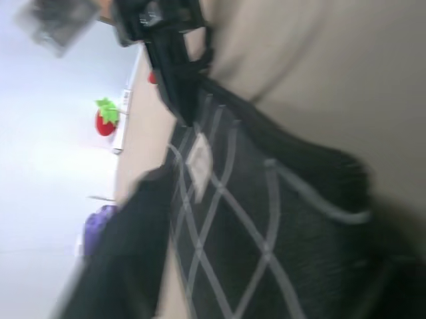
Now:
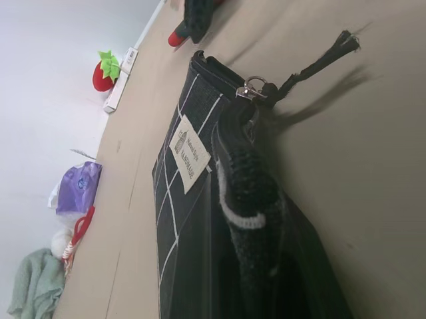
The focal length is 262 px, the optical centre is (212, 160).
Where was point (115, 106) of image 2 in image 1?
[121, 147]
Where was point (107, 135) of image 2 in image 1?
[118, 175]
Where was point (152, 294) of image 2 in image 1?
out of view
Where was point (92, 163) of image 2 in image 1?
[109, 206]
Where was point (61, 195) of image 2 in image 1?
[86, 244]
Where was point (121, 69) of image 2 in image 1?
[119, 111]
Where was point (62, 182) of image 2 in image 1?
[85, 230]
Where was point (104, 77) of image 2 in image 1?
[105, 122]
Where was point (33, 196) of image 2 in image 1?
[61, 248]
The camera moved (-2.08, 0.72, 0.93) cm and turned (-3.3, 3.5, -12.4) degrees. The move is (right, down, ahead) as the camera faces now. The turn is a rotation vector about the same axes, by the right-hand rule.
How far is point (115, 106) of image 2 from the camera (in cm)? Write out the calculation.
In image 1: (121, 147)
Lens distortion: small
Without the rotation = (121, 147) rotated by (3.3, -3.5, 12.4) degrees = (109, 110)
Disparity in x = 109 - 115 = -6 px, too small to triangulate
Estimated depth ≈ 68.7 cm
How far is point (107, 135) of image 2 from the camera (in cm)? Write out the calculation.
In image 1: (118, 175)
Lens distortion: small
Without the rotation = (118, 175) rotated by (3.3, -3.5, 12.4) degrees = (100, 137)
Disparity in x = 100 - 107 = -7 px, too small to triangulate
Estimated depth ≈ 65.6 cm
